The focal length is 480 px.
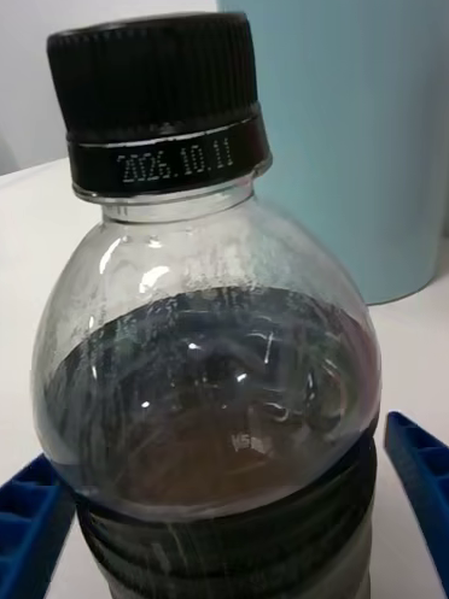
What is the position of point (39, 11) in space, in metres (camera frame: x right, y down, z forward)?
(-0.301, -0.469, 0.769)

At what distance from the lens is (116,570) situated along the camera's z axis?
0.291ft

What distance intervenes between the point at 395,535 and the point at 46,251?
41.0 centimetres

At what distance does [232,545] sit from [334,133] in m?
0.237

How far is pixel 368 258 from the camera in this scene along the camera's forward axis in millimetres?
303

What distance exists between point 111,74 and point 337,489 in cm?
7.5

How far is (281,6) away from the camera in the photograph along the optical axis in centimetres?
23.6

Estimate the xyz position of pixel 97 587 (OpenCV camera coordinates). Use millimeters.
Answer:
(-49, 110, 181)

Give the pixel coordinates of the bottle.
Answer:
(215, 391)

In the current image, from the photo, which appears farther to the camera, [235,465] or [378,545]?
[378,545]

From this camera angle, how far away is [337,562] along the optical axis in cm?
9.0

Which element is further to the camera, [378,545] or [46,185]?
[46,185]

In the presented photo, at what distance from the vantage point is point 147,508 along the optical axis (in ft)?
0.245

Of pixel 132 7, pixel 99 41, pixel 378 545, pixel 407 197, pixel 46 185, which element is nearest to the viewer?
pixel 99 41

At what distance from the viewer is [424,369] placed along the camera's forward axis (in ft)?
0.861

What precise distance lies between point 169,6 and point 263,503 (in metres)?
0.599

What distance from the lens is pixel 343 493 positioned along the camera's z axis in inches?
3.29

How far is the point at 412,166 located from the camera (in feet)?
0.915
